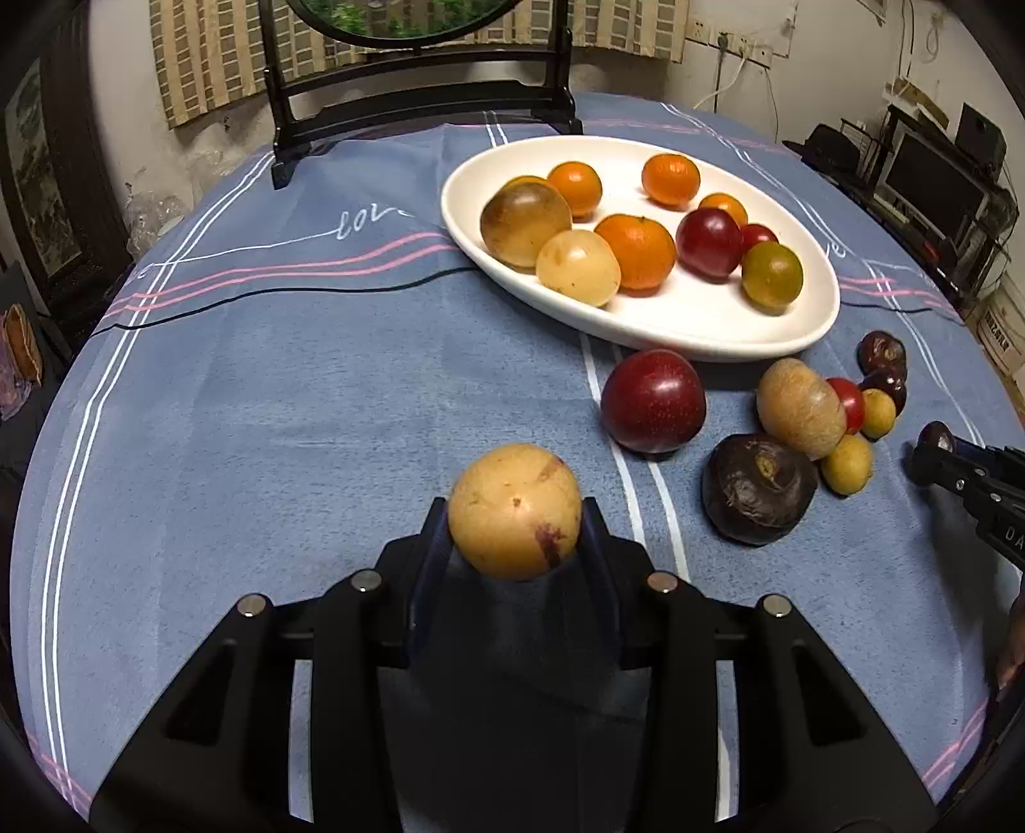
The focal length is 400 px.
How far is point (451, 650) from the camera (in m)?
0.10
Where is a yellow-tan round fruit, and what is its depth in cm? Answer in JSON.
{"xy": [514, 511], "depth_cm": 9.9}
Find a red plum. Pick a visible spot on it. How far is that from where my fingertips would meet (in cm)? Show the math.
Where the fingertips would meet: pixel (511, 508), depth ≈ 13.1 cm
Red plum: pixel (653, 400), depth ≈ 12.4 cm
Forward = object depth − fingertip depth = 12.4 − 13.1 = -0.7 cm
Right of the fingertips ≈ 4.6 cm
Down from the fingertips ≈ -3.7 cm
Distance = √(forward² + right² + down²) = √((-0.7)² + 4.6² + (-3.7)²) = 5.9 cm
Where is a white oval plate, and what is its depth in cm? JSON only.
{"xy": [705, 323], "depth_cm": 18.2}
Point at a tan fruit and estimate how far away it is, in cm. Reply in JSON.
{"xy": [800, 407], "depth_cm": 12.0}
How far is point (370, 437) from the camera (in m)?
0.15
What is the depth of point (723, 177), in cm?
25.4
